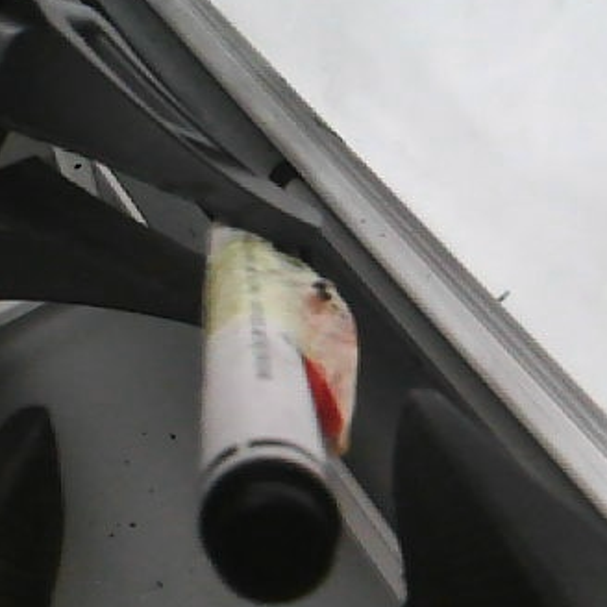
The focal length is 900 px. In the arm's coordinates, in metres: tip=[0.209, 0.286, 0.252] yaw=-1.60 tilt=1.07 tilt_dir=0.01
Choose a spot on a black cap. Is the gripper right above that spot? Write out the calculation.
Black cap: pixel (267, 535)
Where the gripper would land: (234, 467)
Offset right in the picture ≈ 0.004 m
Offset up in the picture ≈ -0.017 m
Picture right, in the arm's axes = (cos(yaw), sin(yaw)) = (cos(-1.60), sin(-1.60)) = (-0.029, -1.000)
Picture up, in the arm's axes = (-sin(yaw), cos(yaw)) = (1.000, -0.029)
Move = offset right · picture right + offset up · picture up = 0.004 · (-0.029, -1.000) + (-0.017) · (1.000, -0.029) = (-0.017, -0.004) m
Target = tip + move = (0.209, 0.286) + (-0.017, -0.004) = (0.192, 0.282) m
Length of the move = √((-0.017)² + (-0.004)²) = 0.017 m
Lined up (within 0.02 m)? 0.017 < 0.02, so yes
